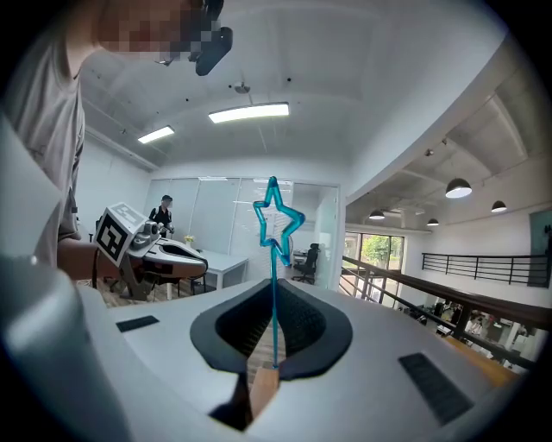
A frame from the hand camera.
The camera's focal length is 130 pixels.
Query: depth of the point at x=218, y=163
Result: 257.8 centimeters
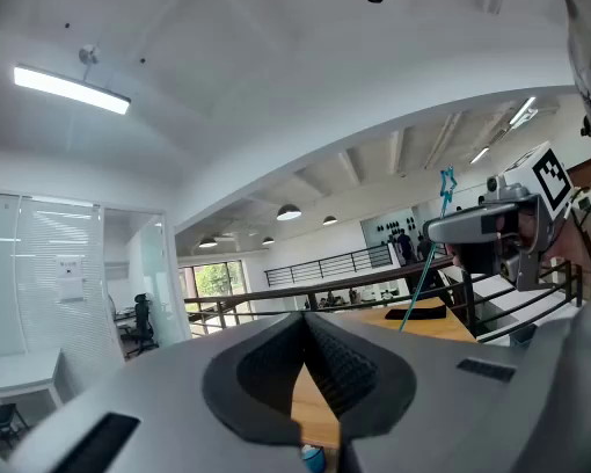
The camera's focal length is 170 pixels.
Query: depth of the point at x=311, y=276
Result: 724.8 centimeters
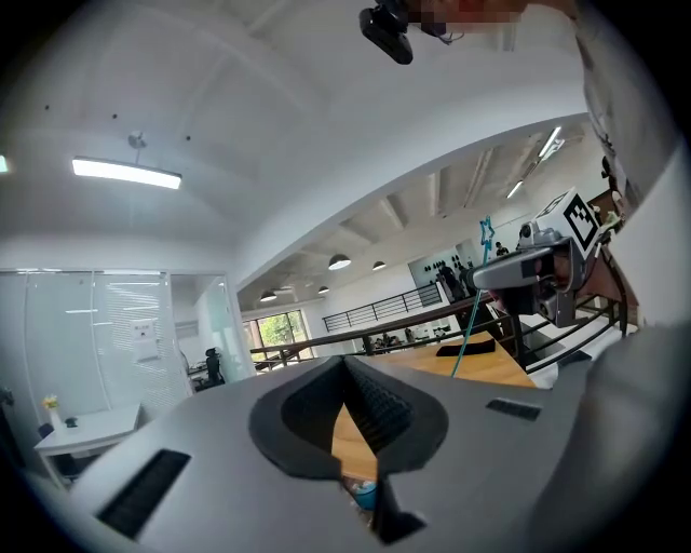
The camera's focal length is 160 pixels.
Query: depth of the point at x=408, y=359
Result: 93.1 centimeters
